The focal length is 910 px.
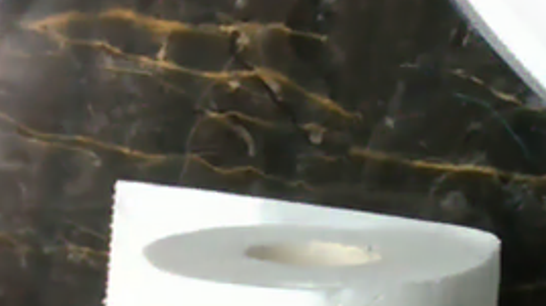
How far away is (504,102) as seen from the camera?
30.6 cm

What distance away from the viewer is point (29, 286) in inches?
13.45

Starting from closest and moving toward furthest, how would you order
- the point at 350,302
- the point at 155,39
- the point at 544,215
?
the point at 350,302, the point at 544,215, the point at 155,39

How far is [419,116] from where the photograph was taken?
312 millimetres

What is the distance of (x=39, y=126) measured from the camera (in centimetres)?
33.6

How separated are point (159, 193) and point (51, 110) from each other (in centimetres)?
4.8

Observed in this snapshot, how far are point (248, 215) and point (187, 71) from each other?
54 mm

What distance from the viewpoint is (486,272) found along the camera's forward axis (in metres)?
0.248

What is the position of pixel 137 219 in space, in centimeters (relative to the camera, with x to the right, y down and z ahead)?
(-4.8, 2.4, 33.0)

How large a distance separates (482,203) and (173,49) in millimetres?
119

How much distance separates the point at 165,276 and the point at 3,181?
0.415 feet

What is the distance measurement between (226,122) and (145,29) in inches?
1.68

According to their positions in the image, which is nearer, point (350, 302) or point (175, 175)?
point (350, 302)

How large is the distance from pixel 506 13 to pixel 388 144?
0.089 meters

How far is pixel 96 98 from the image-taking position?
0.332 meters

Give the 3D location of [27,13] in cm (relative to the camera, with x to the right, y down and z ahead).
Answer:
(-8.6, -4.9, 33.4)

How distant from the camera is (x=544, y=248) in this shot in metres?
0.307

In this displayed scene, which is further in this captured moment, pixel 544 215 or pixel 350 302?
pixel 544 215

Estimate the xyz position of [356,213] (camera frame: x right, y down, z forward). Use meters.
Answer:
(0.029, 0.021, 0.317)

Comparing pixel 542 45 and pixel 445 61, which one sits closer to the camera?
pixel 542 45

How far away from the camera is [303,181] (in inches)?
12.62

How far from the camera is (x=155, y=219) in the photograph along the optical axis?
32.9cm

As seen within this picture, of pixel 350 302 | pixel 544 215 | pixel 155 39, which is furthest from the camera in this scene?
pixel 155 39
